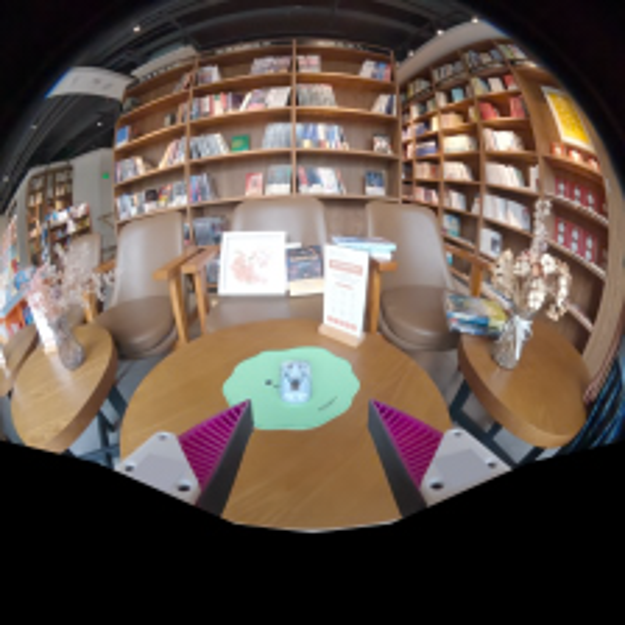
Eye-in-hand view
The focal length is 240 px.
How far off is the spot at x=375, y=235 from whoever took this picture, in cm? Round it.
109 cm.
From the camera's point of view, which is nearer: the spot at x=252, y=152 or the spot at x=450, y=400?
The spot at x=450, y=400.
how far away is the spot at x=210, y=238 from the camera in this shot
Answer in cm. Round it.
190 cm.
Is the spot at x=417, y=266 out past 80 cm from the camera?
Yes.
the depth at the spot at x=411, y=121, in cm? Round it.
269 cm.
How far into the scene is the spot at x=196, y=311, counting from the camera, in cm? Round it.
112 cm.
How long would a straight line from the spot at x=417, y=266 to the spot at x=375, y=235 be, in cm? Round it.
27 cm.
